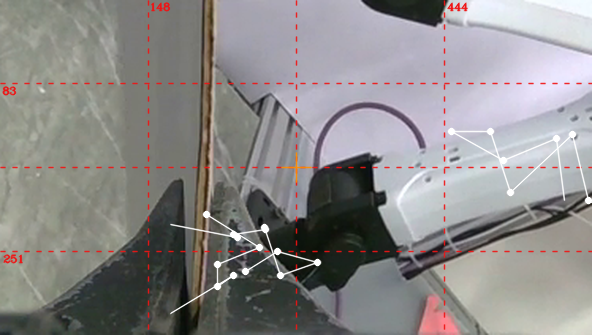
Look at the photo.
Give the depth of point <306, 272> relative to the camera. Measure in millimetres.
Relative to the camera, point <306, 272> sits at a depth of 583 mm.

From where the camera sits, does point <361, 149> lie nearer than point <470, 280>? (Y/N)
Y

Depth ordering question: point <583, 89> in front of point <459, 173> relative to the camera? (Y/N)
N

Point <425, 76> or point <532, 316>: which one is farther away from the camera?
Between point <425, 76> and point <532, 316>, the greater distance from the camera belongs to point <532, 316>.

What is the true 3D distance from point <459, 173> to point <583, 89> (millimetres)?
The estimated distance from point <583, 89> to point <459, 173> is 370 mm.

